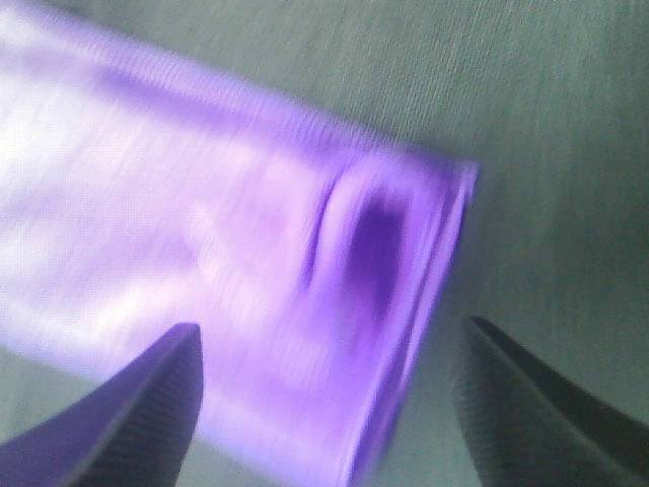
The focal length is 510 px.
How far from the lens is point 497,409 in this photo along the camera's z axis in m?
0.096

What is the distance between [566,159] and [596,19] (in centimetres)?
4.9

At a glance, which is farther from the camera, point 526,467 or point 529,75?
point 529,75

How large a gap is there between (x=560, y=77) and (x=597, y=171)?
0.036 m

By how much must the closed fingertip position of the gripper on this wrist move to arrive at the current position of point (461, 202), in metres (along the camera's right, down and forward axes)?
(0.053, -0.040, 0.076)

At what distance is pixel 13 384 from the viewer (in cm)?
29.4

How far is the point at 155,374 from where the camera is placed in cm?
9.1

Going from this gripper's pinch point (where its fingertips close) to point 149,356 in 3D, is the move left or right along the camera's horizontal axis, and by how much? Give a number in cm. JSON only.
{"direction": "left", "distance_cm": 3.4}

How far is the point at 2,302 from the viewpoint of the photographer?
269mm

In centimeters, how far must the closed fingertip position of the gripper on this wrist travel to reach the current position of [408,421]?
11.2

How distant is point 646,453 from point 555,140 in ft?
0.459

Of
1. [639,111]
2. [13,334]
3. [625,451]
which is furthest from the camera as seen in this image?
[13,334]

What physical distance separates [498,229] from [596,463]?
5.40 inches

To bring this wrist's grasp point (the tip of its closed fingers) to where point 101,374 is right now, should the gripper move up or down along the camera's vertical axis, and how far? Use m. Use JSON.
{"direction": "down", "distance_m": 0.043}

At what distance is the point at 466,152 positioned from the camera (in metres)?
0.196

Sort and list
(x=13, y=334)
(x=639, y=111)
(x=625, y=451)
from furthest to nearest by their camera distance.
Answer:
1. (x=13, y=334)
2. (x=639, y=111)
3. (x=625, y=451)

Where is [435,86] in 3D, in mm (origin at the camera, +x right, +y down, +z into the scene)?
(43, -54, 196)

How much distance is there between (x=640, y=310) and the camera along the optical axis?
0.593 feet

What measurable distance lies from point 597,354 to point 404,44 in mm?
137

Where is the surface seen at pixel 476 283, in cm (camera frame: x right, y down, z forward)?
(5.9, 2.2, 19.9)

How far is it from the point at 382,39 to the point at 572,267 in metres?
0.112

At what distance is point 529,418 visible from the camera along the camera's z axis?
0.083 metres

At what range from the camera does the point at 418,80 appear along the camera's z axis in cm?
19.8

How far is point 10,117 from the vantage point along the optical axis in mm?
250

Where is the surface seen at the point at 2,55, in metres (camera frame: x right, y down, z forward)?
(-0.155, -0.082, 0.246)

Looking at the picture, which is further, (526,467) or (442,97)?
(442,97)

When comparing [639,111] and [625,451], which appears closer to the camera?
[625,451]
